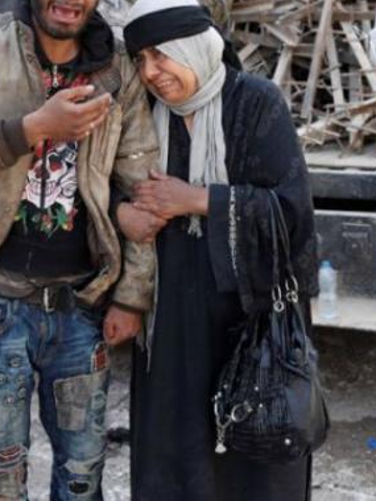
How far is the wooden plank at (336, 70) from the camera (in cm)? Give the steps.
Opposite edges: (328, 33), (340, 108)
Actual span ≈ 29.1 cm
Span in pixels = √((340 − 328)² + (108 − 33)²) = 76 px
Focal length ≈ 1280 px
Depth = focal length × actual span ÷ span in pixels = 1280 × 29.1 ÷ 76 = 490.1 cm
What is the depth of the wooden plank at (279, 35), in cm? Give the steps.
Opposite edges: (263, 26), (299, 42)
Actual span ≈ 15.6 cm
Span in pixels = √((299 − 263)² + (42 − 26)²) = 39 px
Depth = focal length × actual span ÷ span in pixels = 1280 × 15.6 ÷ 39 = 512.0 cm
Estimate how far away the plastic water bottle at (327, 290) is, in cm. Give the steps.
Opposite edges: (327, 260), (327, 320)
Actual span ≈ 21.0 cm
Span in pixels = 320 − 260 = 60 px
Depth = focal length × actual span ÷ span in pixels = 1280 × 21.0 ÷ 60 = 448.0 cm
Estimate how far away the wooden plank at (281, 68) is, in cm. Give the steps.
Opposite edges: (288, 46), (277, 85)
Actual span ≈ 16.3 cm
Span in pixels = √((288 − 277)² + (85 − 46)²) = 41 px
Depth = focal length × actual span ÷ span in pixels = 1280 × 16.3 ÷ 41 = 508.9 cm
